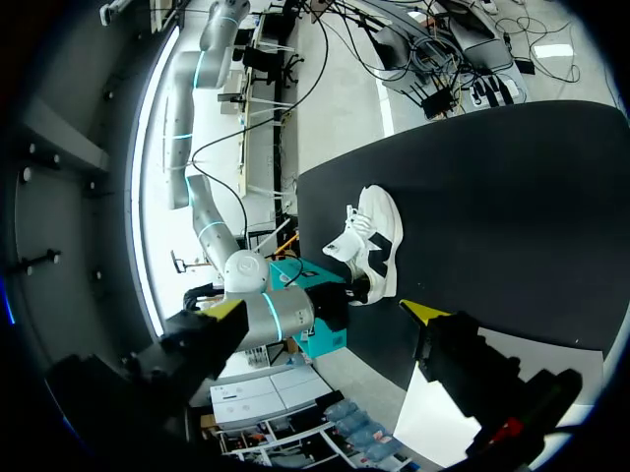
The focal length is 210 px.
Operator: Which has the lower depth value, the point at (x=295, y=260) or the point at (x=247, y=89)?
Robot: the point at (x=295, y=260)
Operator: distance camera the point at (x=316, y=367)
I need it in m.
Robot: about 2.97 m
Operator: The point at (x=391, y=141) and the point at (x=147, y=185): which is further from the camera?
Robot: the point at (x=147, y=185)
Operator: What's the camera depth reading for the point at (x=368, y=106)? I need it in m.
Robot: about 1.48 m
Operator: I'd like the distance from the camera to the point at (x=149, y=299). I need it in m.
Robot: about 2.26 m
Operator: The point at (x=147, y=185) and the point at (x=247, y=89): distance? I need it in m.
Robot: about 2.20 m
